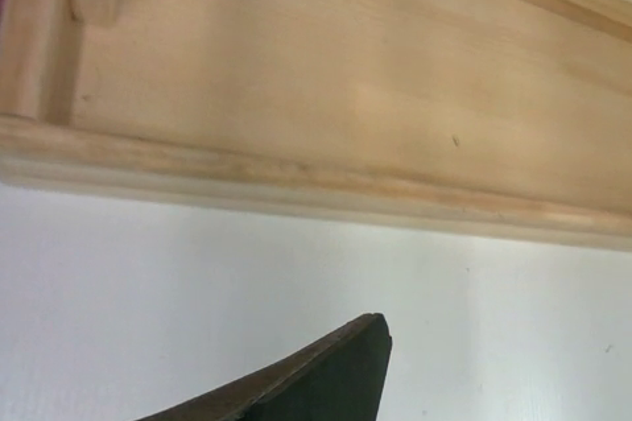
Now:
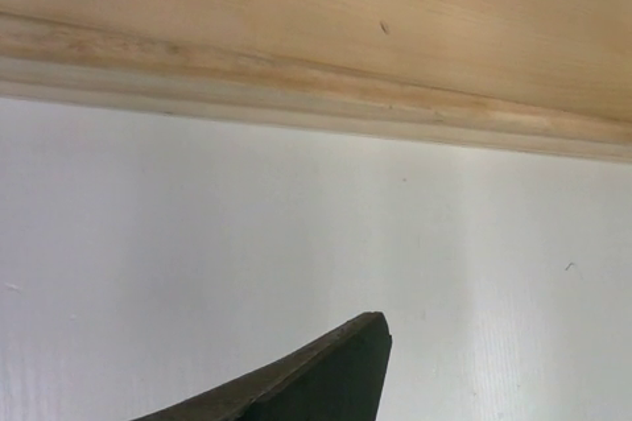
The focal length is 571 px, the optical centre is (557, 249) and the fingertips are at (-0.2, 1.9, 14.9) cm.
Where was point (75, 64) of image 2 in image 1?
[228, 180]
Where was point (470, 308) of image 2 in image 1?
[518, 383]
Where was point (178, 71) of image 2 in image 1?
[305, 185]
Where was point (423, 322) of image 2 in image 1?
[477, 393]
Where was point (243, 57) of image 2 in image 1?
[351, 171]
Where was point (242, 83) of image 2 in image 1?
[348, 192]
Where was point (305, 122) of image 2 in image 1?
[394, 222]
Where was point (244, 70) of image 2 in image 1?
[352, 182]
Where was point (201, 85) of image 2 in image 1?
[319, 194]
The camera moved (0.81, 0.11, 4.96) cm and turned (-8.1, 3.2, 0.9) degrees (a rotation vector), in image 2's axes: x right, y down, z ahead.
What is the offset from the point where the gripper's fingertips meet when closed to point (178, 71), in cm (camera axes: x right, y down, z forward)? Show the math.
Same point in image 1: (305, 185)
Lens distortion: small
Corrected for the turn = (305, 185) rotated by (8.1, -3.2, -0.9) degrees = (257, 103)
Parallax in x = 257 - 178 = 79 px
Pixels from centre = 257 - 557 = -300 px
Depth = (focal length * move right - pixels from centre * move ahead) / parallax = (571 * 0.81 - (-300) * 4.96) / 79 = (462.51 - (-1488)) / 79 = 1950.51 / 79 = 24.7 cm
Right of the camera: about -16.6 cm
Down from the camera: about -7.8 cm
Offset = (right, down, depth) - fingertips = (-16.6, -7.8, 24.7) - (-0.2, 1.9, 14.9) = (-16.4, -9.7, 9.8) cm
Between the fingers? no
